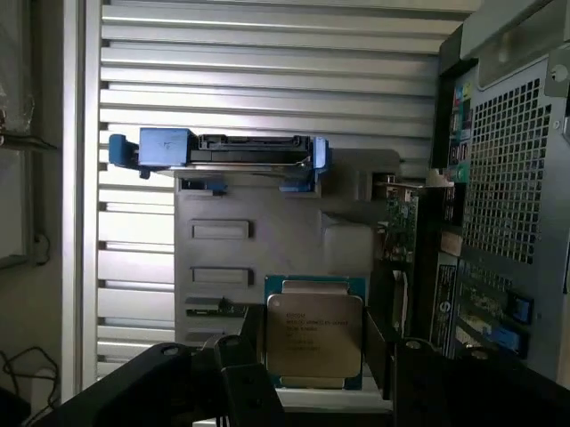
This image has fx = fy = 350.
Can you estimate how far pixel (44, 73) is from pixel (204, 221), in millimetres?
approximately 1160 millimetres
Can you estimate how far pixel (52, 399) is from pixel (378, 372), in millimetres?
approximately 1530 millimetres
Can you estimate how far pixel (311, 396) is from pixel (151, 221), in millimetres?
approximately 226 millimetres
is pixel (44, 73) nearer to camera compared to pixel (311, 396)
no
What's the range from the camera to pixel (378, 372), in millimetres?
approximately 115 millimetres
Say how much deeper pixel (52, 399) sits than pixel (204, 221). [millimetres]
approximately 900 millimetres
